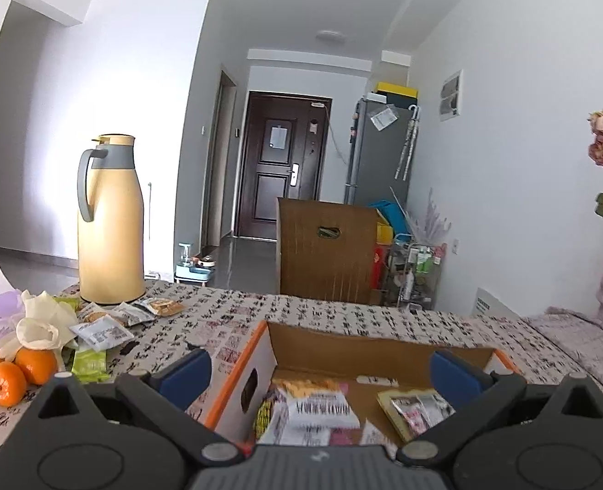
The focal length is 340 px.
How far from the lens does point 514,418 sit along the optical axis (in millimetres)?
73

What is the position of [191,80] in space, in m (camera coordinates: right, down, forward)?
(-0.930, -1.381, 2.531)

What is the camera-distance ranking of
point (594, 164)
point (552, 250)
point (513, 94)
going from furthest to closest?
1. point (513, 94)
2. point (552, 250)
3. point (594, 164)

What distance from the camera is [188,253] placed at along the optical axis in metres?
3.04

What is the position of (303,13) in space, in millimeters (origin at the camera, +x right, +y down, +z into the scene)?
(-16, -2448, 3028)

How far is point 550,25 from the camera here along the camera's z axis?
959 mm

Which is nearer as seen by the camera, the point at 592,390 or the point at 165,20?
the point at 592,390

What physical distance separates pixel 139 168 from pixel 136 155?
123 millimetres

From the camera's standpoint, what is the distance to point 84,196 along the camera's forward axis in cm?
50.0

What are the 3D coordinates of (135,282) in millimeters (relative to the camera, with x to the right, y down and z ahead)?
(-323, 68, 607)

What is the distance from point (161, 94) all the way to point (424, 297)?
2599 millimetres

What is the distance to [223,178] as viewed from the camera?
409.6 centimetres

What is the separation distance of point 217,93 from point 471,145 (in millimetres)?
2623

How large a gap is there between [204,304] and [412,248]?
1.71 meters

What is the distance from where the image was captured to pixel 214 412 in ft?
0.82

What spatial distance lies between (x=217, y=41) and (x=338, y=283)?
287.5cm

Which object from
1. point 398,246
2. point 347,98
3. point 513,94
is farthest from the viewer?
point 347,98

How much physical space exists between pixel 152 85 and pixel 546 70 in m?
2.77

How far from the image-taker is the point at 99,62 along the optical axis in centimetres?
241.1

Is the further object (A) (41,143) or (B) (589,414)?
(A) (41,143)

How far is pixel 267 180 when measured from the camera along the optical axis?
4844 millimetres

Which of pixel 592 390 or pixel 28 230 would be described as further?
pixel 28 230

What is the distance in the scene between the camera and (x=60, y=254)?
2.75m
